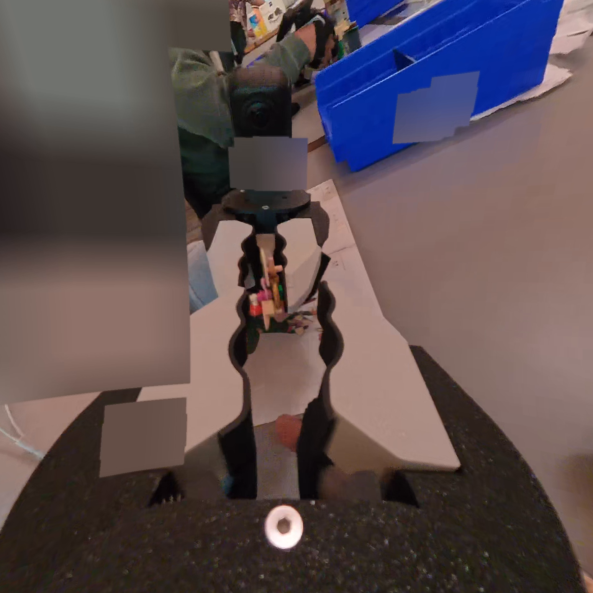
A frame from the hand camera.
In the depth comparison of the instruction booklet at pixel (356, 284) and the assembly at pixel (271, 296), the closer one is the assembly.
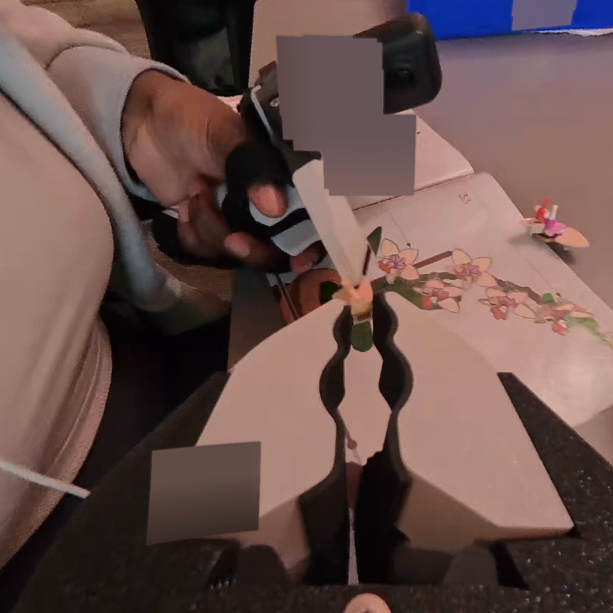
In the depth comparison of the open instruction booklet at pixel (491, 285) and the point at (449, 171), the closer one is the open instruction booklet at pixel (491, 285).
